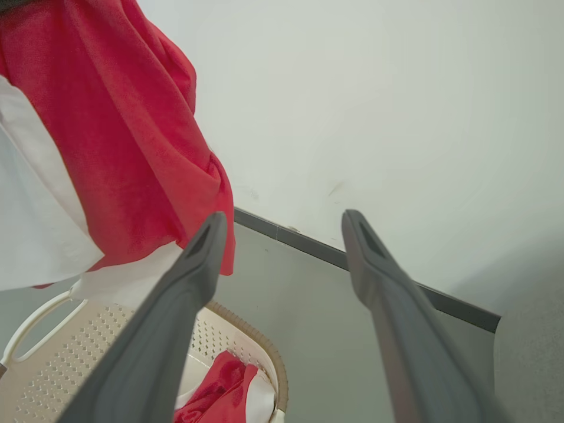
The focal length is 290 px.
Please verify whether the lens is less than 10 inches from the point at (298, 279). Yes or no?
No
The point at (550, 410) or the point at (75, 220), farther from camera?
point at (550, 410)
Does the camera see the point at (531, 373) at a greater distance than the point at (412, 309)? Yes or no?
Yes
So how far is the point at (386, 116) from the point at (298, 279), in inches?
14
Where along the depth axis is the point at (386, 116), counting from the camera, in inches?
15
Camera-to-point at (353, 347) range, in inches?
20
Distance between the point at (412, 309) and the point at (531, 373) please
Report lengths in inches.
15
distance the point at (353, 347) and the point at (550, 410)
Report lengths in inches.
11
